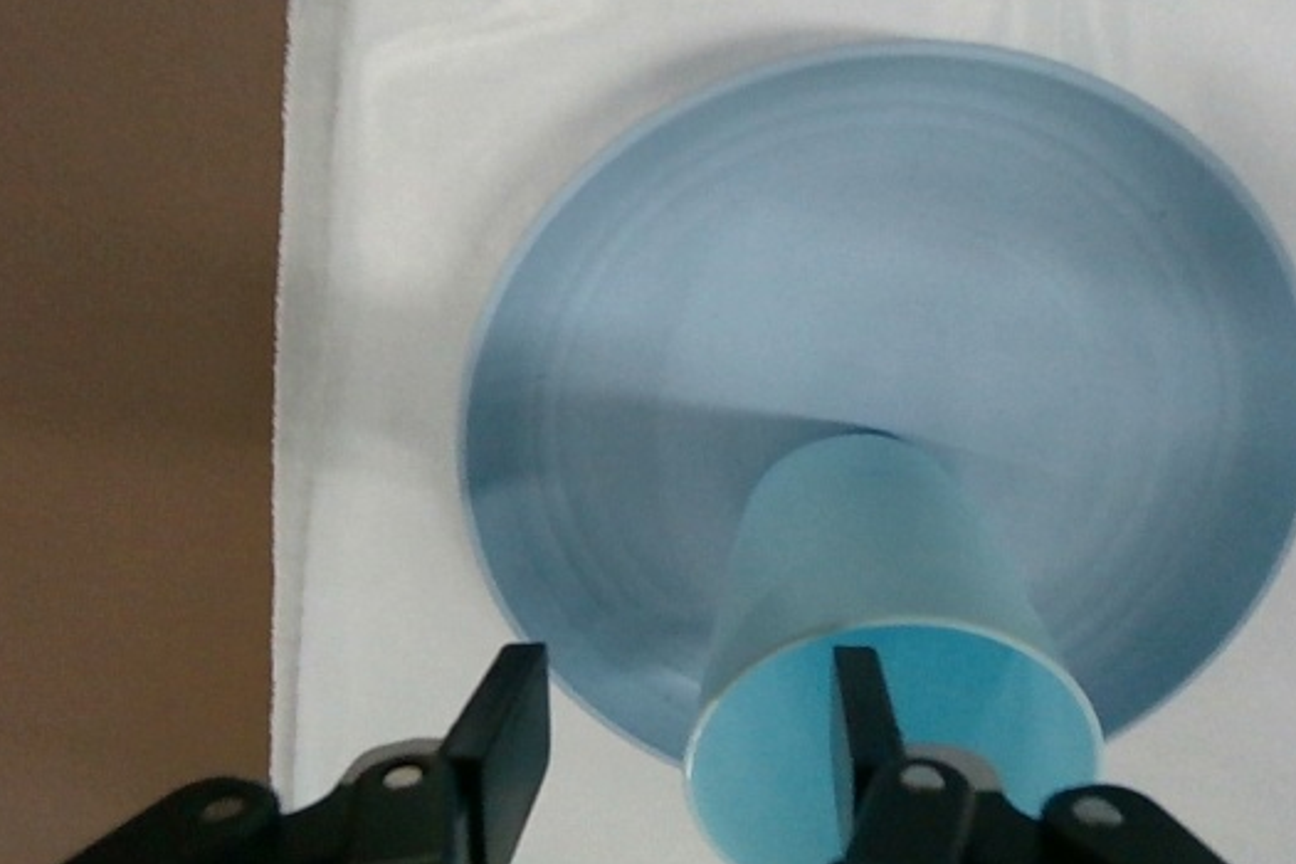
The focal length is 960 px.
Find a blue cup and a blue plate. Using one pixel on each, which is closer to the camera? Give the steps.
Blue cup: pixel (862, 546), depth ≈ 18.3 cm
Blue plate: pixel (954, 248), depth ≈ 22.0 cm
Comparison: 18.3 < 22.0
Closer: blue cup
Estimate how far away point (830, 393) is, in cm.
23.5
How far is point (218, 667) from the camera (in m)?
0.276
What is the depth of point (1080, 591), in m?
0.252
